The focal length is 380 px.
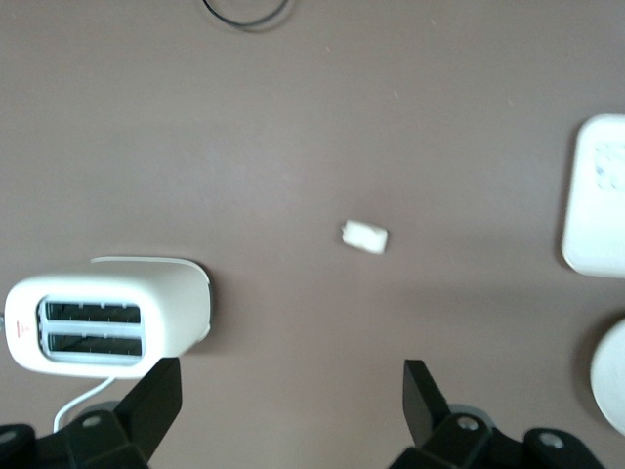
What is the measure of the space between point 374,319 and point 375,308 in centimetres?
1.7

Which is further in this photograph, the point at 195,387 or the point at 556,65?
the point at 195,387

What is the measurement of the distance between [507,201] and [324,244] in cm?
27.9

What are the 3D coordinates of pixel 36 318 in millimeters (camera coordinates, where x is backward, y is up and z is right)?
(-484, -102, -360)

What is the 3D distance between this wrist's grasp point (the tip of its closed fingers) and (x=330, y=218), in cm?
43.4

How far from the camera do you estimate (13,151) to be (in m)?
0.631

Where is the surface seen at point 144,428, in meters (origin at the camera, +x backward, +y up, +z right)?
(-0.120, -0.060, -0.055)

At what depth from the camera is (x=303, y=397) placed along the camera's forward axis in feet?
2.029

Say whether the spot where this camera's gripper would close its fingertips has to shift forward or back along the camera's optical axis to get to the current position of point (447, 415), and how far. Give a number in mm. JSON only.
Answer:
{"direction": "back", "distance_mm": 53}

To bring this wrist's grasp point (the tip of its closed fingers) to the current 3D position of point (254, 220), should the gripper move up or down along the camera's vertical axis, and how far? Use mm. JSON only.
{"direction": "up", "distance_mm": 91}

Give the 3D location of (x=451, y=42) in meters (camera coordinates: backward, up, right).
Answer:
(-0.545, 0.284, 0.197)

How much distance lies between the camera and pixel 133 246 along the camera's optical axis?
0.625 metres

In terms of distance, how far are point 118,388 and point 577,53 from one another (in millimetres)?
892

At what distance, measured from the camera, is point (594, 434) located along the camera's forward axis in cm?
57.6

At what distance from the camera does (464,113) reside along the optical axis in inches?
21.73

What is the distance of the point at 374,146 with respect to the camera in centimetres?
57.0

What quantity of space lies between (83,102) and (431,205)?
58.0 centimetres

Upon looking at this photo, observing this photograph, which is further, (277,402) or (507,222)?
(277,402)

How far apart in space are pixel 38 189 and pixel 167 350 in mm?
389

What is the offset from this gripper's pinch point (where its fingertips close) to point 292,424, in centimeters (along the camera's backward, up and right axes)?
(-46.1, -24.6, -2.8)

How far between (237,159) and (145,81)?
0.640ft

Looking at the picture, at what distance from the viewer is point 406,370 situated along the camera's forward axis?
0.143 m

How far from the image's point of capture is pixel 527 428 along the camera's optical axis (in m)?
0.586

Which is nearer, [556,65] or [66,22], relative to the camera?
[556,65]

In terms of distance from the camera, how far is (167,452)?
656 millimetres
